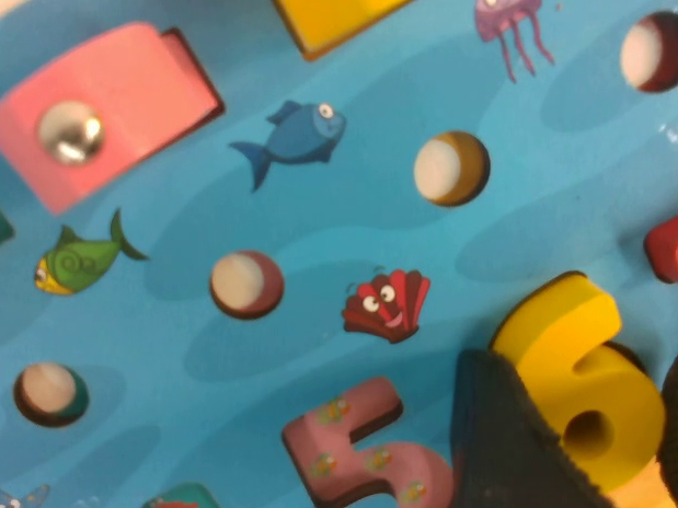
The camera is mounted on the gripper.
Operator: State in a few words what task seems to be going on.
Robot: Placing number pieces into a puzzle board
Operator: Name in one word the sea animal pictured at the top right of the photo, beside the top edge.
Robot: Jellyfish
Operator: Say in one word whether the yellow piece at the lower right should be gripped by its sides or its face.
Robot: Sides
Operator: I want to know how far point 163,410 is from the camera. Use centimeters.
Robot: Roughly 11.6 cm
Operator: The board at 318,214 and point 261,366: distance, in centimeters?
Robot: Roughly 2.9 cm
Operator: camera to the board at 318,214 distance pls
Use centimeters.
Robot: Roughly 10.7 cm
